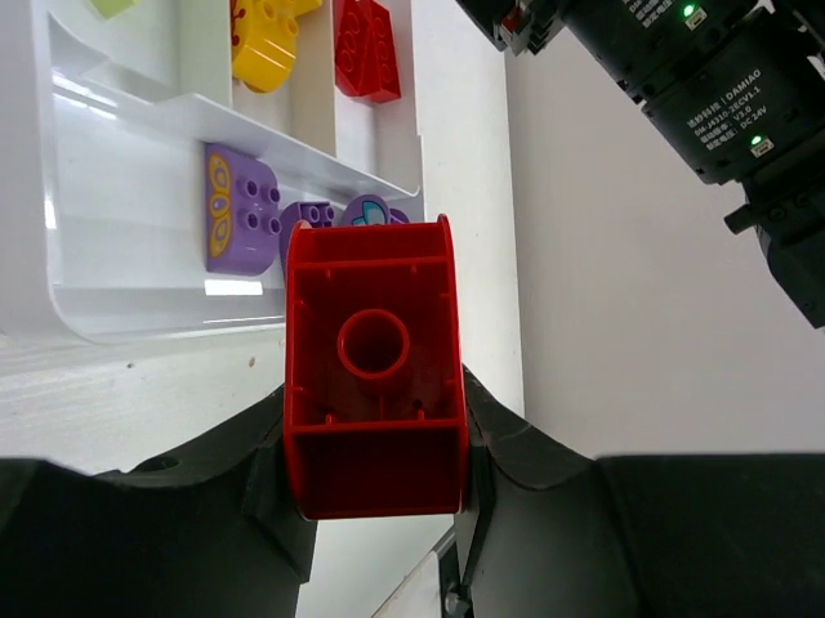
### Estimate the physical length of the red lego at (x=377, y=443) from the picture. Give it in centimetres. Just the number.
6.1

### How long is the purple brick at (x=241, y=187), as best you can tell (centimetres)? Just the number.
5.9

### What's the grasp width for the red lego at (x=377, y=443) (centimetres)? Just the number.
3.4

